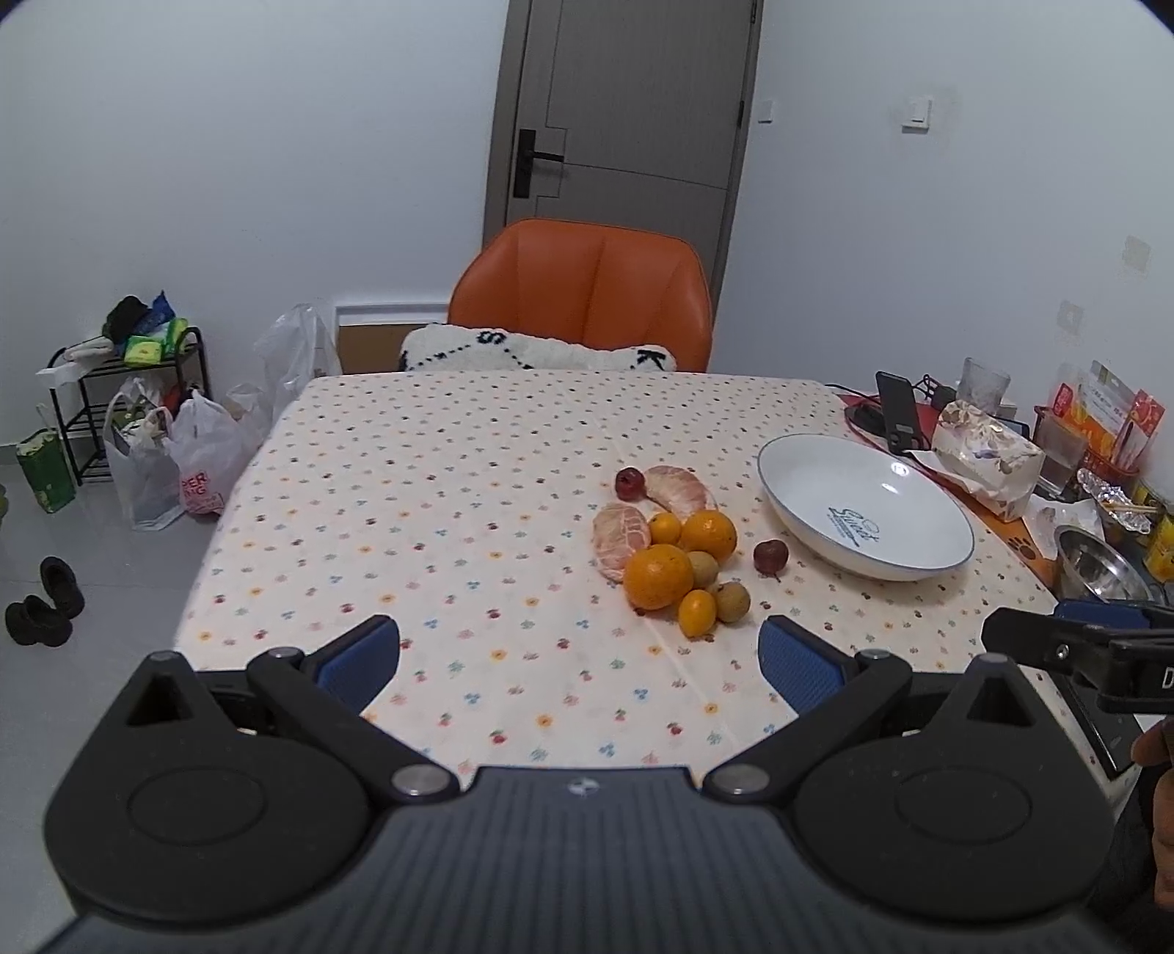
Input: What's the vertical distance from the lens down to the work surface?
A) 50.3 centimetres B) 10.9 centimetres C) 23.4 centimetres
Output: C
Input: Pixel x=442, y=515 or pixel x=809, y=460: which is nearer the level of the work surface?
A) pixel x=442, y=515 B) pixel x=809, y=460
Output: A
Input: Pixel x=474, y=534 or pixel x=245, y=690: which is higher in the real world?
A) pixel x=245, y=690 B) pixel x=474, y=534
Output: A
